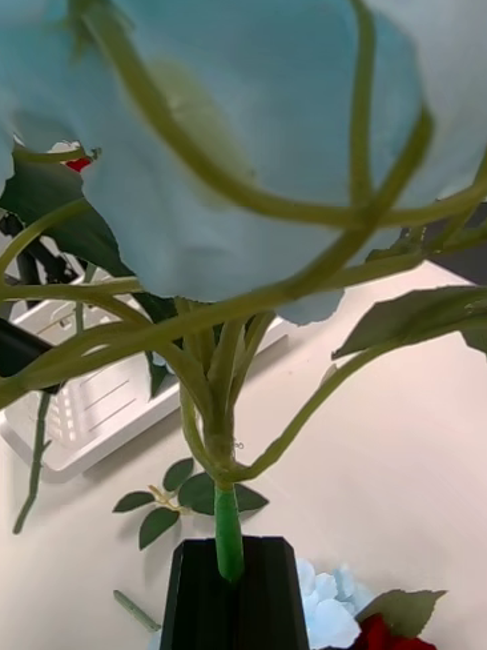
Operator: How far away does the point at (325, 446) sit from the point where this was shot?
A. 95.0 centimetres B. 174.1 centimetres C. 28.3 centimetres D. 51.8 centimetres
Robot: D
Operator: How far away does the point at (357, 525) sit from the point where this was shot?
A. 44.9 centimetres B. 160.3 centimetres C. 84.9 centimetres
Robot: A
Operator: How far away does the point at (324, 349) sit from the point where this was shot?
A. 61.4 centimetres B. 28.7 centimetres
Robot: A
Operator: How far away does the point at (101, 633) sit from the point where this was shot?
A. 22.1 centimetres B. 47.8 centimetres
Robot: B
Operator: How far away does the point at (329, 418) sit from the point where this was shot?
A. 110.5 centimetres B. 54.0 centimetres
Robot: B
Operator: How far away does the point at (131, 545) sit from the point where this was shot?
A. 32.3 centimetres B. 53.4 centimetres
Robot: B
